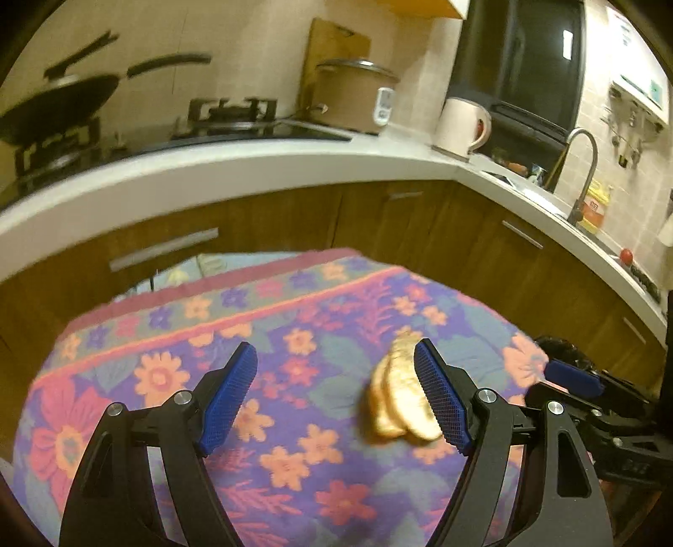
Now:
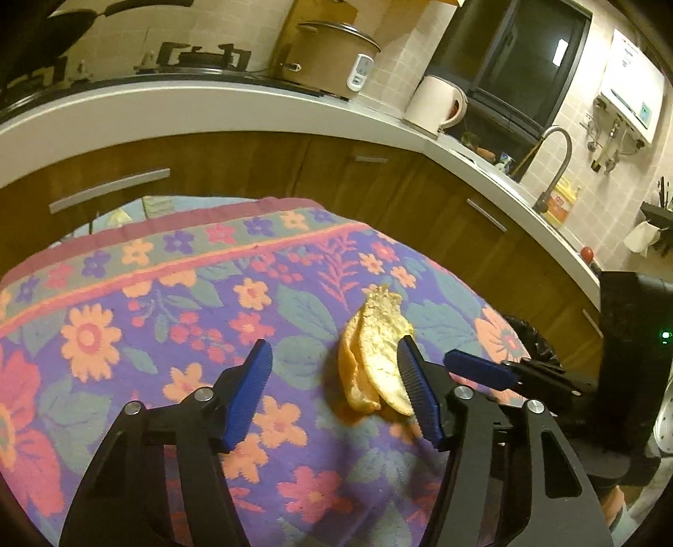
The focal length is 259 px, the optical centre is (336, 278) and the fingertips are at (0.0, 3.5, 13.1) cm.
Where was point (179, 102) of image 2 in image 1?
[217, 171]
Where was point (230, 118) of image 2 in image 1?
[266, 180]
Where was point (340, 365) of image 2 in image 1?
[369, 399]
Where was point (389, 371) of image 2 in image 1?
[415, 403]
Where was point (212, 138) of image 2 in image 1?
[250, 199]
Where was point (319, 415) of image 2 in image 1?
[354, 439]
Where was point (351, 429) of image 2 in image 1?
[379, 450]
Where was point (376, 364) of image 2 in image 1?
[402, 397]
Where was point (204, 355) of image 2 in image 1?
[260, 393]
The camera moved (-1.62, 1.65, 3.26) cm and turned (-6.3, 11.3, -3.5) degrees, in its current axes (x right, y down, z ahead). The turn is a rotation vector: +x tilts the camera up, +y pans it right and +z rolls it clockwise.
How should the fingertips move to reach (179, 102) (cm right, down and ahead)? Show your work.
Match in image 1: (217, 171)
Lens distortion: too large to triangulate
Estimated depth ≈ 16.8 cm
Right of the camera ≈ -14.9 cm
Down from the camera ≈ -16.7 cm
Offset = (right, down, depth) - fingertips = (-14.9, -16.7, 16.8) - (0.0, 3.5, 13.1) = (-14.9, -20.2, 3.7) cm
Between the fingers? no
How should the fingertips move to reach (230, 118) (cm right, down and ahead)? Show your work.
Match in image 1: (266, 180)
Lens distortion: too large to triangulate
Estimated depth ≈ 22.8 cm
Right of the camera ≈ -11.7 cm
Down from the camera ≈ -17.6 cm
Offset = (right, down, depth) - fingertips = (-11.7, -17.6, 22.8) - (0.0, 3.5, 13.1) = (-11.7, -21.1, 9.7) cm
Between the fingers? no
